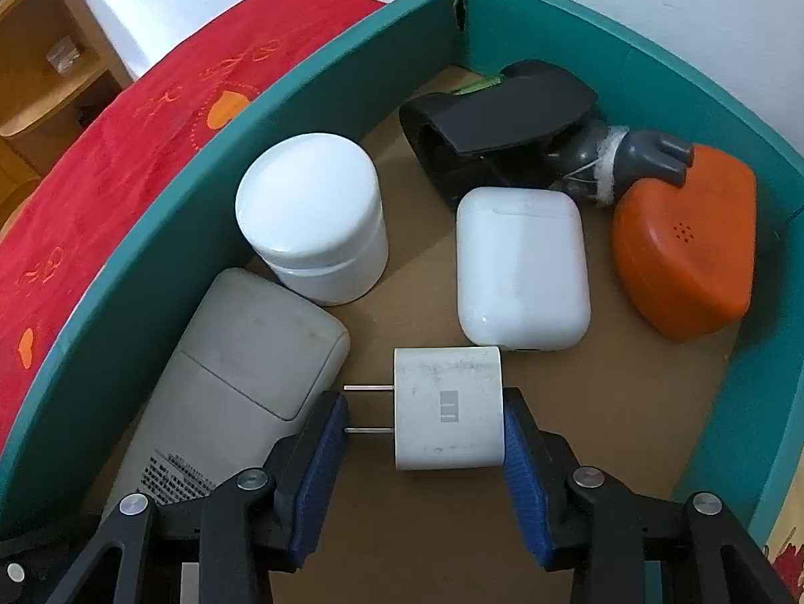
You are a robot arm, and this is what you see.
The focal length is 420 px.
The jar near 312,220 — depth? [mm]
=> Around 102mm.
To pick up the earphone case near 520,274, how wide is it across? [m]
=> Around 0.041m.
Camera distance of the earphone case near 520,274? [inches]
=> Around 4.8in.
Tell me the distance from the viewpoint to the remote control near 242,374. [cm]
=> Around 11.5cm.
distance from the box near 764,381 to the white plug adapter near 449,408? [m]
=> Around 0.104m.
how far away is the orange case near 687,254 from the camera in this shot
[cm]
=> Around 10.4cm.
